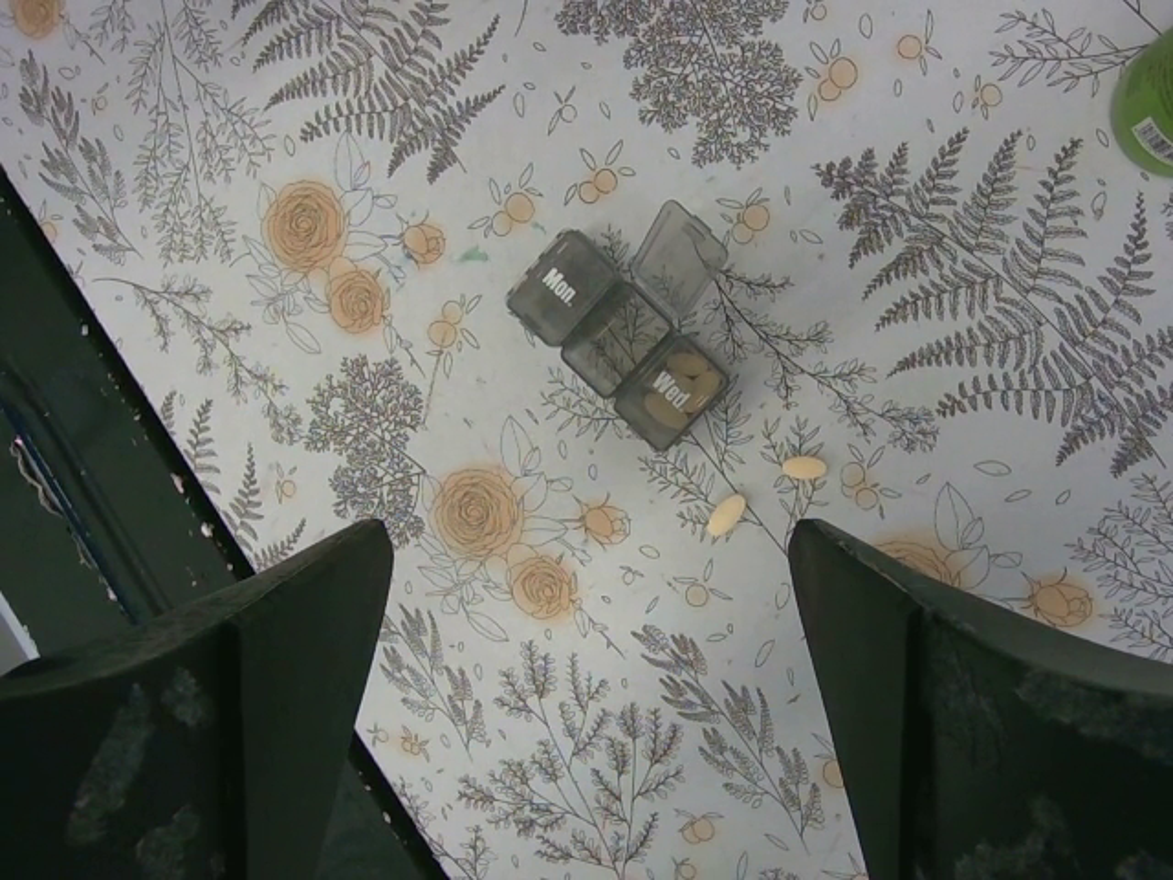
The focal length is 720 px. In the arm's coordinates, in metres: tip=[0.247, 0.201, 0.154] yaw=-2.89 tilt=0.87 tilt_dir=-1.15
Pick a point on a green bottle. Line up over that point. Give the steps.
Green bottle: pixel (1142, 101)
Where the gripper would land: (661, 488)
Offset right in the picture ≈ 0.160 m
Offset up in the picture ≈ 0.129 m
Picture right, in the arm's axes = (cos(yaw), sin(yaw)) = (cos(-2.89), sin(-2.89)) = (-0.969, -0.249)
Picture up, in the arm's axes = (-sin(yaw), cos(yaw)) = (0.249, -0.969)
Move = offset right · picture right + offset up · picture up = 0.160 · (-0.969, -0.249) + 0.129 · (0.249, -0.969) = (-0.123, -0.165) m
New position = tip + move = (0.247, 0.201) + (-0.123, -0.165) = (0.124, 0.036) m
Distance to move = √((-0.123)² + (-0.165)²) = 0.206 m
Lined up to begin with (within 0.02 m)? 0.206 ≥ 0.02, so no
